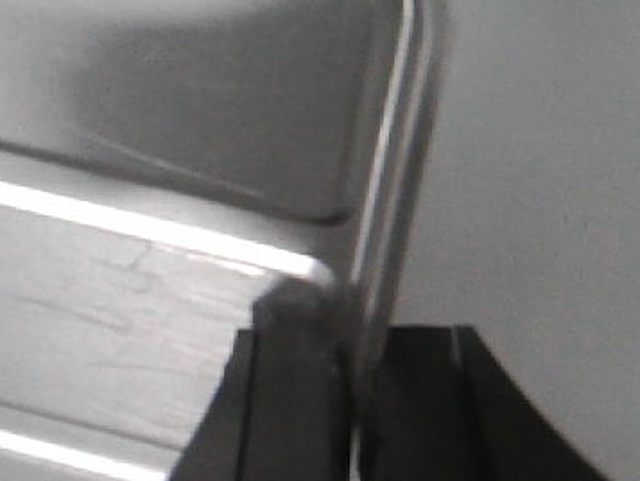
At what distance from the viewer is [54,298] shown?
14.7cm

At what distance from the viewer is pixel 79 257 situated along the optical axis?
0.474 feet

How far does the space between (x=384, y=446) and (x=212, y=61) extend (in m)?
0.07

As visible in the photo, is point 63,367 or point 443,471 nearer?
point 443,471

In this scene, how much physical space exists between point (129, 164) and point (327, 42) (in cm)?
3.7

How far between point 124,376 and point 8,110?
4.7 cm

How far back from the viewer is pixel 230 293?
143mm

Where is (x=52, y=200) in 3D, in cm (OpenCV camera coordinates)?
(-4.2, -0.7, 14.2)

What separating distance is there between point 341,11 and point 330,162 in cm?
2.3

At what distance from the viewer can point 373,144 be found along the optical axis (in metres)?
0.13

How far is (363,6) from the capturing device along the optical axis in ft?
0.41

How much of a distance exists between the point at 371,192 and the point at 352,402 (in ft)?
0.12

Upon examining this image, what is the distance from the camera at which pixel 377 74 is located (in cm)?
12.9

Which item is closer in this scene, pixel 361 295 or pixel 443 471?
pixel 443 471

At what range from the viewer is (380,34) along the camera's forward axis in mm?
127

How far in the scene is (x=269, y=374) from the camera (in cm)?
10.5

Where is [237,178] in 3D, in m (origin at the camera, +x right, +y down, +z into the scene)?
(-0.013, -0.010, 0.137)

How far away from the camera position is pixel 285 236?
13.9 cm

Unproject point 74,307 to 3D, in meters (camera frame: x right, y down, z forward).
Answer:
(-0.040, 0.011, 0.147)

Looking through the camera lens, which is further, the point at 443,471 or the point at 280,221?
the point at 280,221
